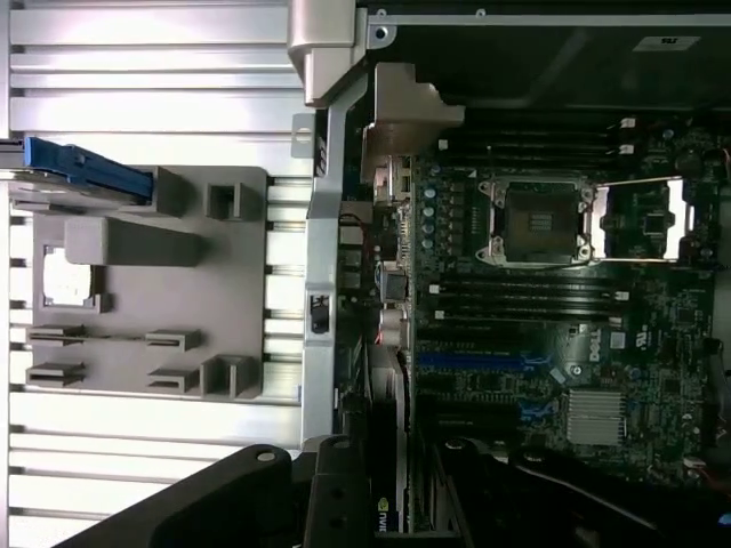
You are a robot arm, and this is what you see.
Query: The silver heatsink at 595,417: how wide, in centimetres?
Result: 4.5 centimetres, roughly.
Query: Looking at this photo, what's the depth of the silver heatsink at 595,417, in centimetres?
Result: Estimated at 36.3 centimetres.
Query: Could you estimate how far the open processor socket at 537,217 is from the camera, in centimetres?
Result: 36.7 centimetres or so.
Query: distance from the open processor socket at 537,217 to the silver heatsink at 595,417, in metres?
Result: They're about 0.170 metres apart.
